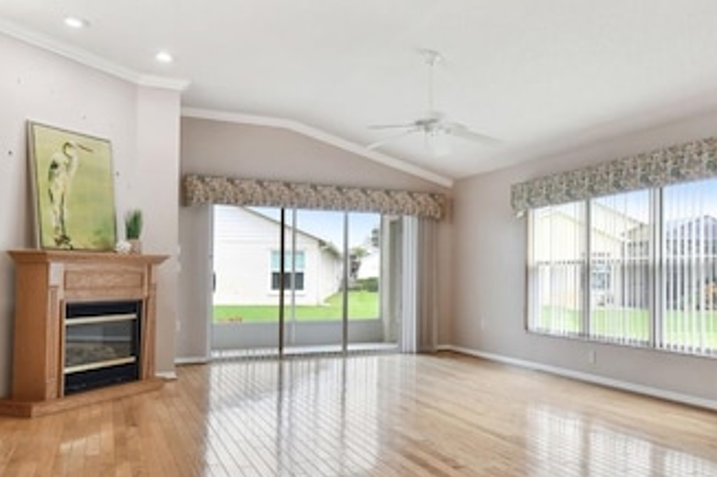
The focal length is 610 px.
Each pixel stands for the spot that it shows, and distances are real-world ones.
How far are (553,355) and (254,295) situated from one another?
3959 mm

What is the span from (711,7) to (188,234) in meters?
5.99

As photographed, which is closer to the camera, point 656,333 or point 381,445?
point 381,445

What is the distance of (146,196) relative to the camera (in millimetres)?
6583

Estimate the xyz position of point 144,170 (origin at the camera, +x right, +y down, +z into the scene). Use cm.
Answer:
(-216, -67, 661)

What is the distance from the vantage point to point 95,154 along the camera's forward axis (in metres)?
6.15

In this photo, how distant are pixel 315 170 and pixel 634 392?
4882 mm

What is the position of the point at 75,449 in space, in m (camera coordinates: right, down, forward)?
(-1.76, 1.34, 3.94)

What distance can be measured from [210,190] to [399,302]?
3131mm

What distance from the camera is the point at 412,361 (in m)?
7.91

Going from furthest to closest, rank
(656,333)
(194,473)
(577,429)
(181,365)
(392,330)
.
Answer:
(392,330) > (181,365) > (656,333) > (577,429) > (194,473)

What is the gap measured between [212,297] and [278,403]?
2817mm

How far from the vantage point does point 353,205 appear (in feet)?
27.7

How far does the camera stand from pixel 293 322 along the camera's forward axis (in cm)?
847

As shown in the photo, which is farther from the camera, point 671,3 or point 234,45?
point 234,45

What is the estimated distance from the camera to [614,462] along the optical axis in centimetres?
347

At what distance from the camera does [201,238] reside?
25.5 feet

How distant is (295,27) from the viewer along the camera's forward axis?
5.04 metres

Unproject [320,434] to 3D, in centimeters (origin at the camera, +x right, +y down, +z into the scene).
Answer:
(-26, 140, 426)

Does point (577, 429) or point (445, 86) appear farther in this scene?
point (445, 86)

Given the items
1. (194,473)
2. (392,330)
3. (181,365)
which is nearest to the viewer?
(194,473)

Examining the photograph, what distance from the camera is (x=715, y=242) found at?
5.01 metres

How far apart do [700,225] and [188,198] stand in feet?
18.4
